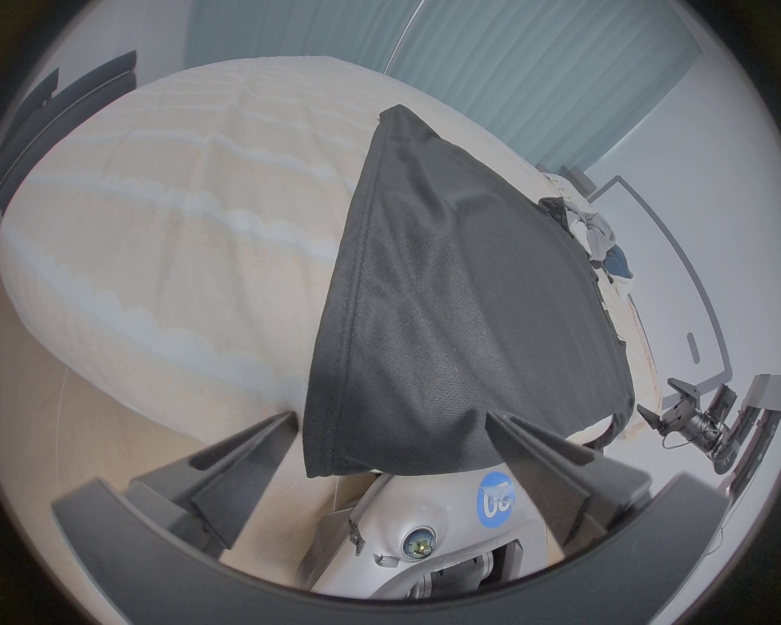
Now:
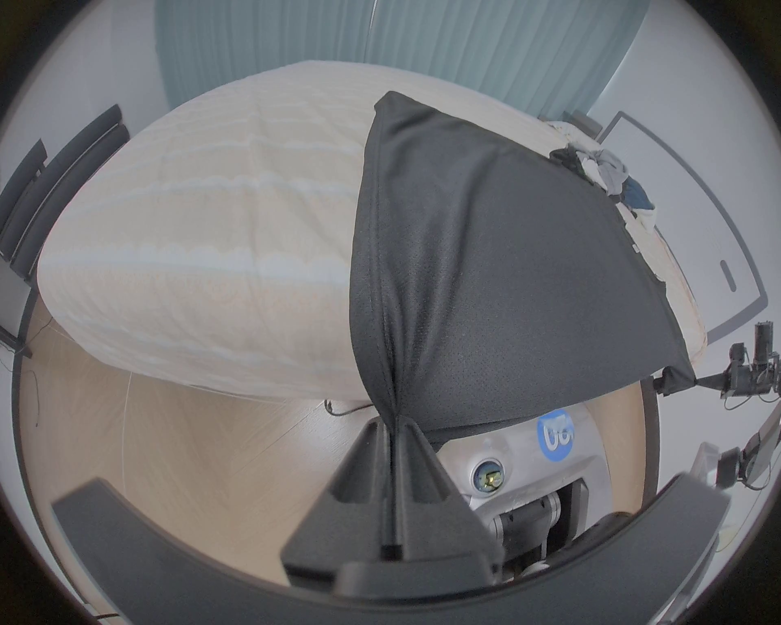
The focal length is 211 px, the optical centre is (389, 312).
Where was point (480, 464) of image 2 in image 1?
[412, 530]
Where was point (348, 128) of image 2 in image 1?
[331, 144]
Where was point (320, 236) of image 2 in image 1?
[237, 314]
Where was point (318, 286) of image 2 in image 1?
[224, 391]
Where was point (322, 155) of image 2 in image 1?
[283, 176]
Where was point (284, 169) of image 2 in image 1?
[228, 189]
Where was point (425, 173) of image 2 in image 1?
[405, 227]
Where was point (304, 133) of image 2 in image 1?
[276, 140]
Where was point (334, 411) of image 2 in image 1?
hidden
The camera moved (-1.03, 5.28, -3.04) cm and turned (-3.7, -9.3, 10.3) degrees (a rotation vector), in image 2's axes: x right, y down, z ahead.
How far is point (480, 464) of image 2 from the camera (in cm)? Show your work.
In image 1: (412, 530)
Lens distortion: too large to triangulate
Depth by eye ≈ 22.6 cm
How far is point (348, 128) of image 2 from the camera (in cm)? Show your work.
In image 1: (331, 144)
Lens distortion: too large to triangulate
Depth by eye ≈ 19.9 cm
